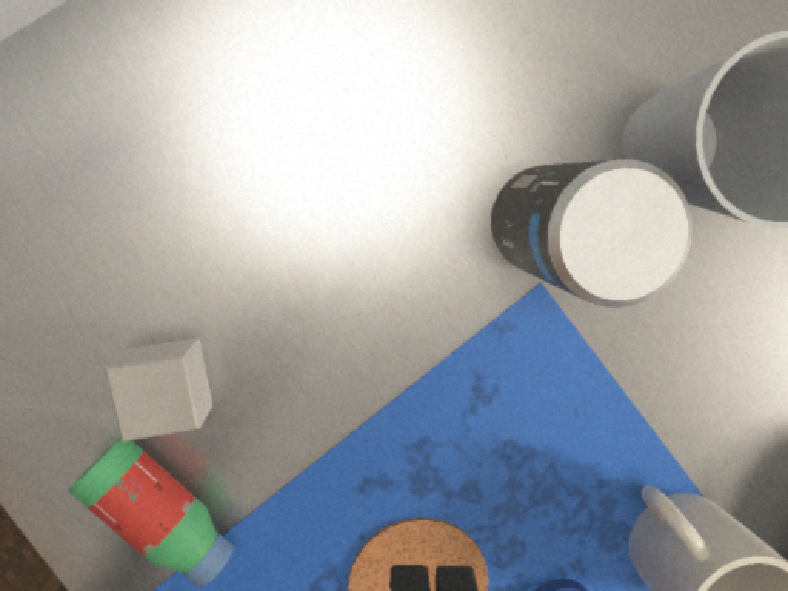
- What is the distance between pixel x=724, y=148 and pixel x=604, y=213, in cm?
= 16
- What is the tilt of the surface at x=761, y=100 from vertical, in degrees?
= 7
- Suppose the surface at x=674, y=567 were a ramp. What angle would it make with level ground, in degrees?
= 89
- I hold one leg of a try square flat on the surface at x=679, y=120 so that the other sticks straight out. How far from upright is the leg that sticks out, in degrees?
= 83
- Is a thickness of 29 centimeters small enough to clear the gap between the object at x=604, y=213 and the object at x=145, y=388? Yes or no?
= No.
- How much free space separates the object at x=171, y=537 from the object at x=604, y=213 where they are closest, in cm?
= 24
